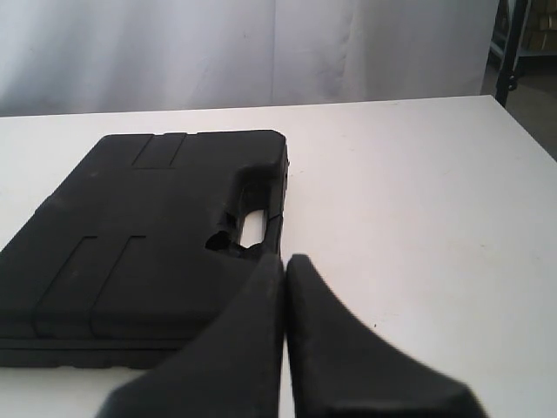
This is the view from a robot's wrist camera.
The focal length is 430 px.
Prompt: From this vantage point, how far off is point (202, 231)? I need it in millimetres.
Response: about 340 millimetres

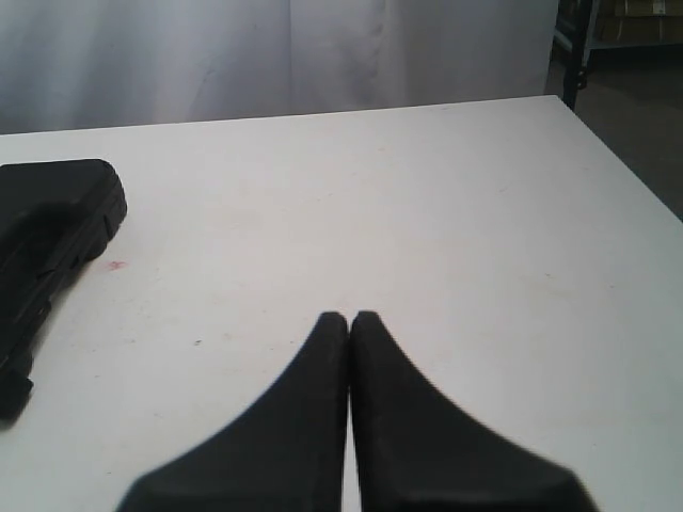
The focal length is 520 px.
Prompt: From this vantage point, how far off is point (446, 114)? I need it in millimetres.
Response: about 654 millimetres

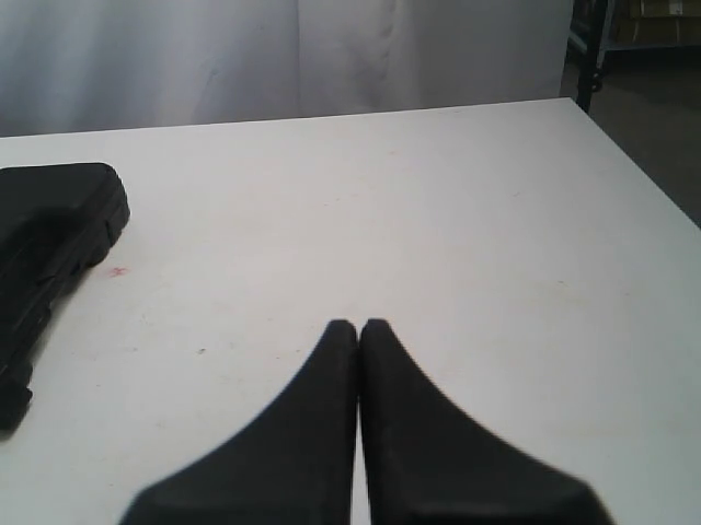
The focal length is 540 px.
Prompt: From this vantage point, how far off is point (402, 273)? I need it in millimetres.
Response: about 418 millimetres

